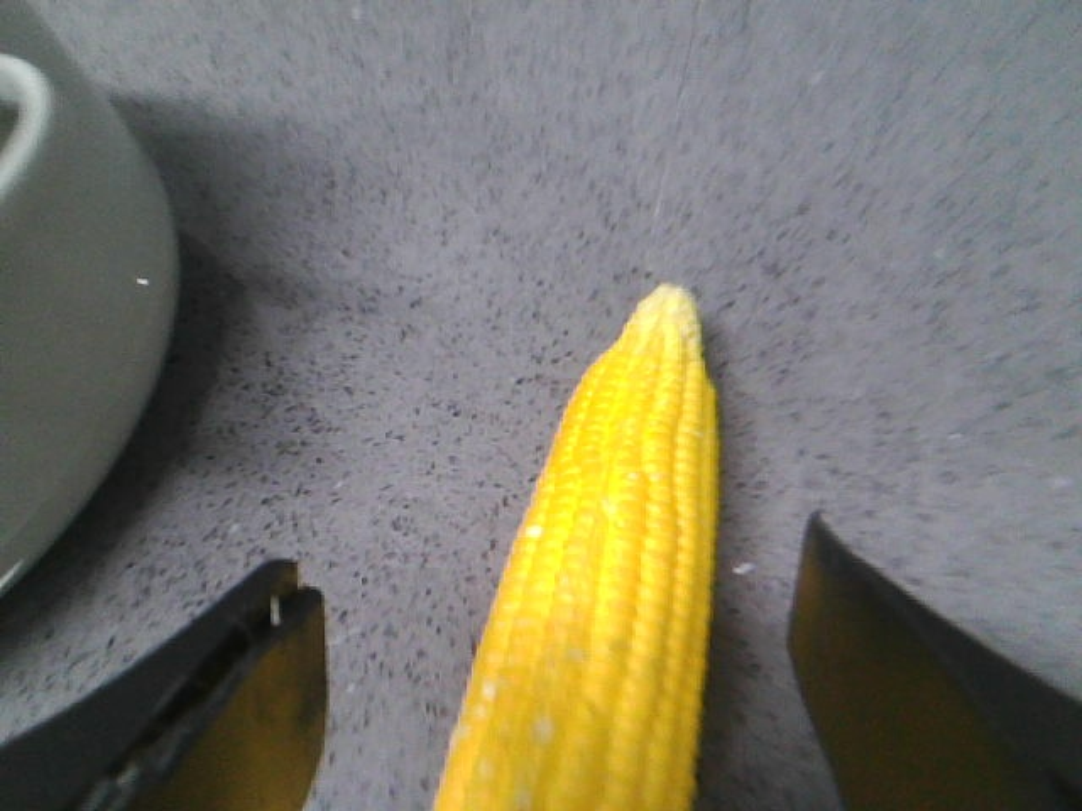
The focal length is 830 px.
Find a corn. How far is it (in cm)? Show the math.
Pixel: (599, 593)
Edge pixels: (513, 543), (716, 563)
Size in pixels = sqrt((716 - 513)^2 + (563 - 543)^2) = 204 px
Real size: about 4.8 cm
Distance = focal length * real size / size in pixels = 830 * 4.8 / 204 = 19.5 cm
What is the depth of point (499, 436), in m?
0.254
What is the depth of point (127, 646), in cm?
23.5
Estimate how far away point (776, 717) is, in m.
0.203
